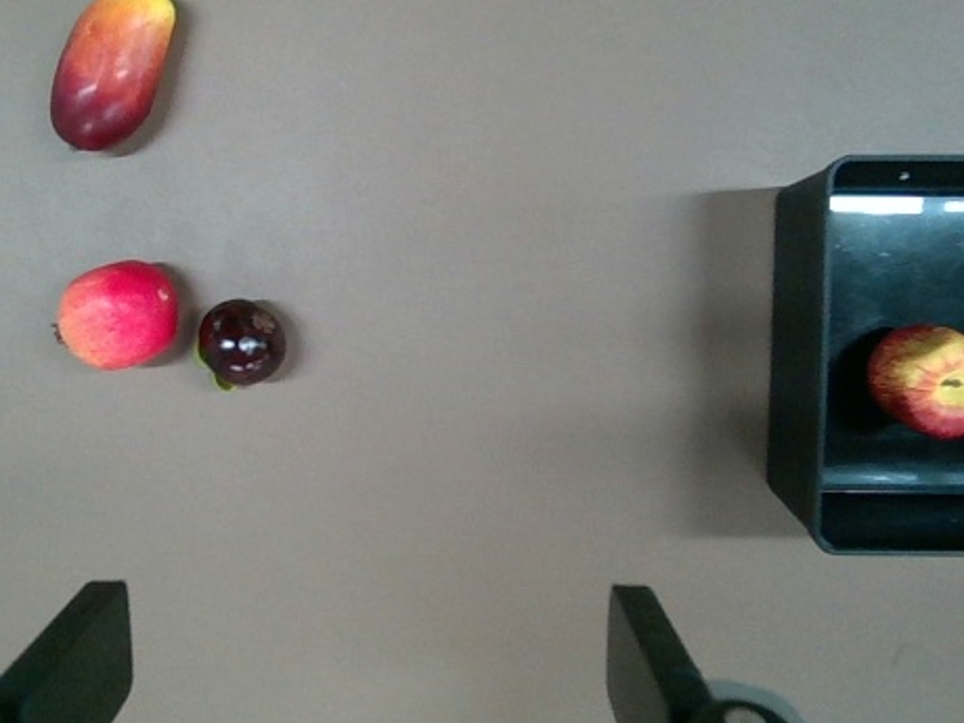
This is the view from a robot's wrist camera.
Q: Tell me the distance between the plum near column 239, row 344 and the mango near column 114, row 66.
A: 20.4 centimeters.
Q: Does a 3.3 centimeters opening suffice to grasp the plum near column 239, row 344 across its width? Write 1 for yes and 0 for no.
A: 0
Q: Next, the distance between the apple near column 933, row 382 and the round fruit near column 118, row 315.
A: 53.1 centimeters.
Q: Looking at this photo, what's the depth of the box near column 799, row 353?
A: 52.3 centimeters.
